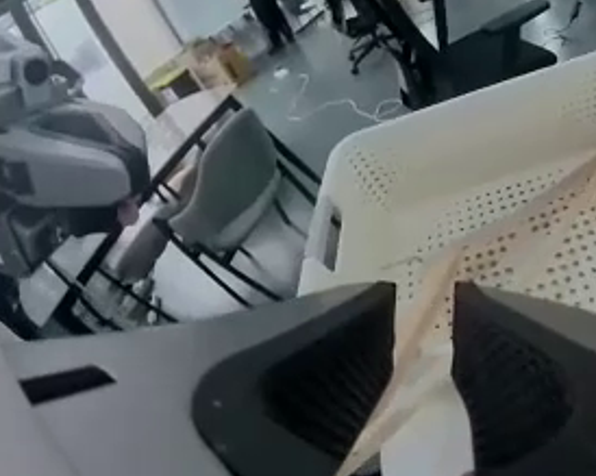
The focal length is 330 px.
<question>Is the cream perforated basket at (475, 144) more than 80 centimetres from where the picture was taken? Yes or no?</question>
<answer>no</answer>
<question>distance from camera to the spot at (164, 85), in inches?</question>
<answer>173.2 inches</answer>
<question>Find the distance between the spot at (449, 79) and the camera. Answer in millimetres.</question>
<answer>893 millimetres</answer>
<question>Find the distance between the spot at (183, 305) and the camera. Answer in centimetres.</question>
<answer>198.7 centimetres</answer>
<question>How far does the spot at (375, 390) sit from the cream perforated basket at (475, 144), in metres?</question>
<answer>0.325 metres</answer>
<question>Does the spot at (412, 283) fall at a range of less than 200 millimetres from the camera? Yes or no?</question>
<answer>no</answer>
